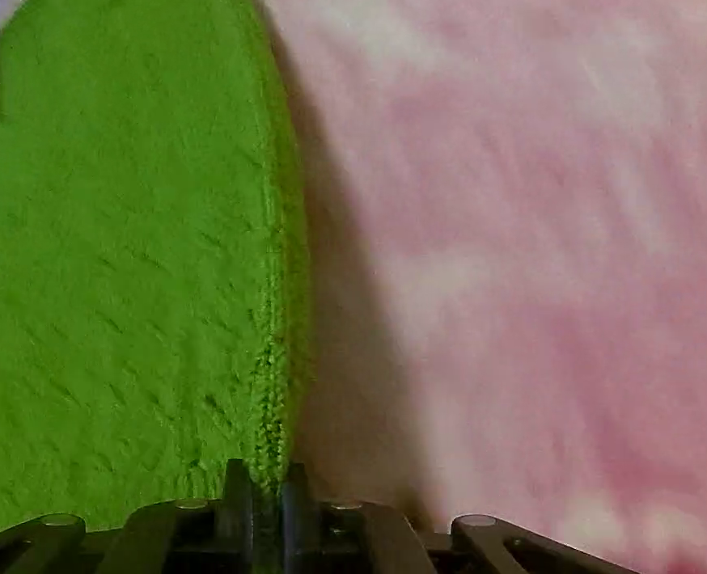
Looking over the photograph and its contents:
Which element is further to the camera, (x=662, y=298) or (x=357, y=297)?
(x=357, y=297)

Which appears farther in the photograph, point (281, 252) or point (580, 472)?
point (281, 252)

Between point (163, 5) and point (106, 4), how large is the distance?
0.255 ft

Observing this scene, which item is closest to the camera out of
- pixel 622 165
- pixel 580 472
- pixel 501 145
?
pixel 580 472

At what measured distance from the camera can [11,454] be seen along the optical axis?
0.260 meters

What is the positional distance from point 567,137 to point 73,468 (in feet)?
0.783

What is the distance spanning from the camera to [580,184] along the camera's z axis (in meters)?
0.194

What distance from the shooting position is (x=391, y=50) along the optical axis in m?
0.254

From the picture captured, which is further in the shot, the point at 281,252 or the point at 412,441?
the point at 281,252

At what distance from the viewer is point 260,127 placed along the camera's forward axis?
251 mm

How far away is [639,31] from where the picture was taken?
197 mm

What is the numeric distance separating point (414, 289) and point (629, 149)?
9.2cm

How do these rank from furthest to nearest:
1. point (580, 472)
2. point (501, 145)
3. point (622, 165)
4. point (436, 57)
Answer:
point (436, 57) > point (501, 145) > point (622, 165) > point (580, 472)

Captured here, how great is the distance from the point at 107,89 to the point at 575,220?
10.64 inches

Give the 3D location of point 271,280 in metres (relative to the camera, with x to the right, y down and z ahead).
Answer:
(-0.030, -0.003, 0.219)

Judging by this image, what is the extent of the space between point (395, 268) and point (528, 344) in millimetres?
58

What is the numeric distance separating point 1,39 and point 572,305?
21.67 inches

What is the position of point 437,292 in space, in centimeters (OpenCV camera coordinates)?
(2.9, 0.2, 20.9)

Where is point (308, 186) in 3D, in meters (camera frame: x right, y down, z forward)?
(-0.018, -0.042, 0.251)

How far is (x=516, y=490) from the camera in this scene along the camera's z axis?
174 millimetres

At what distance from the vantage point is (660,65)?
0.189 meters

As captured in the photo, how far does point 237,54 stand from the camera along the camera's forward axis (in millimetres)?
279

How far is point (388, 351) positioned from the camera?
0.211 metres
